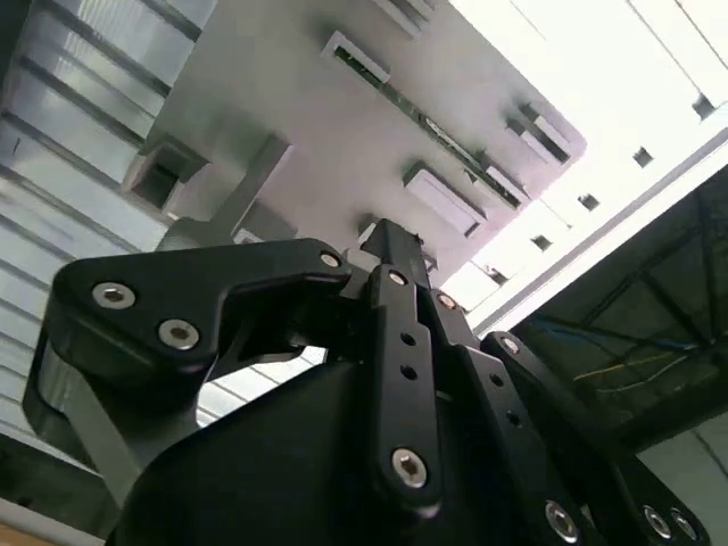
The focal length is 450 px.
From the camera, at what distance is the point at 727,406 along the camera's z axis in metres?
1.408

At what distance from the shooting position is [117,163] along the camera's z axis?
0.297 metres

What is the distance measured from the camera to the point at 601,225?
1.009ft

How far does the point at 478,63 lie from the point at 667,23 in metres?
0.103

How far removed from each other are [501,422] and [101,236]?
1.087 feet

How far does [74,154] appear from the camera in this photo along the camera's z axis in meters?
0.295

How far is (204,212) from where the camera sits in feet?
1.001

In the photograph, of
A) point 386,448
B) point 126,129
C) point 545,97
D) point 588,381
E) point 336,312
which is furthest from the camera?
point 588,381

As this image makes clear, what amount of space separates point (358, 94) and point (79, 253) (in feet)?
0.792

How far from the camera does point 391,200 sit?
29.5 cm

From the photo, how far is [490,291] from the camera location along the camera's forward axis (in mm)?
339

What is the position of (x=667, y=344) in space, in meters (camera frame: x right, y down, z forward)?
(0.906, 0.222, 1.325)

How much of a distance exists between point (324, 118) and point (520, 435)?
0.229 metres

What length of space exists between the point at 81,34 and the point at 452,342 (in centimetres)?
28.0

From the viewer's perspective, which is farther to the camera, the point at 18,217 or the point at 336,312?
the point at 18,217

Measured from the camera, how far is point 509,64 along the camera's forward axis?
0.820 ft

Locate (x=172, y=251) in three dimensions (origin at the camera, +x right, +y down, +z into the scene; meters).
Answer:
(-0.038, -0.004, 0.091)

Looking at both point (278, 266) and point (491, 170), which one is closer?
point (278, 266)

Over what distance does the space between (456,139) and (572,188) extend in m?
0.088

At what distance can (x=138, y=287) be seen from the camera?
78 millimetres

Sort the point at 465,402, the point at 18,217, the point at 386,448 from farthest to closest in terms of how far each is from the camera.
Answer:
the point at 18,217 → the point at 465,402 → the point at 386,448

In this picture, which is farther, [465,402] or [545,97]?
[545,97]

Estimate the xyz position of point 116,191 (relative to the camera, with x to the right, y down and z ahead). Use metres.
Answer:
(-0.169, -0.054, 0.308)
